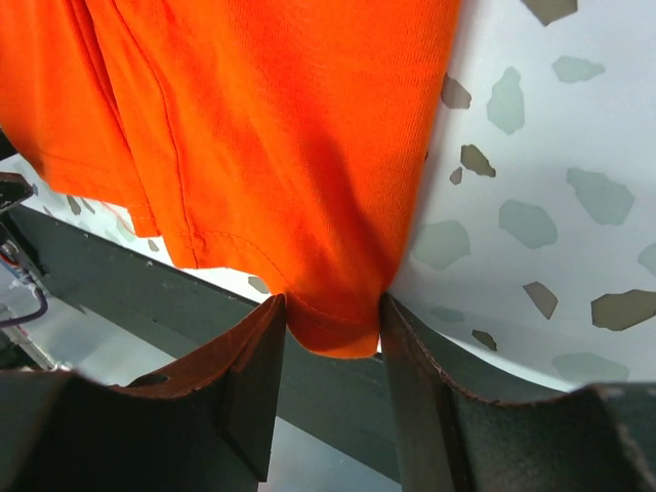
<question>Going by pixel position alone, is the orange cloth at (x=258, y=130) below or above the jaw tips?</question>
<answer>Above</answer>
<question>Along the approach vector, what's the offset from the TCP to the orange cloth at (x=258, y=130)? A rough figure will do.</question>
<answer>Roughly 2 centimeters</answer>
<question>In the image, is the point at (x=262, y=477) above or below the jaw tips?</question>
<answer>Below</answer>
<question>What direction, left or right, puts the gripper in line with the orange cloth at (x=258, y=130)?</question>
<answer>Left</answer>
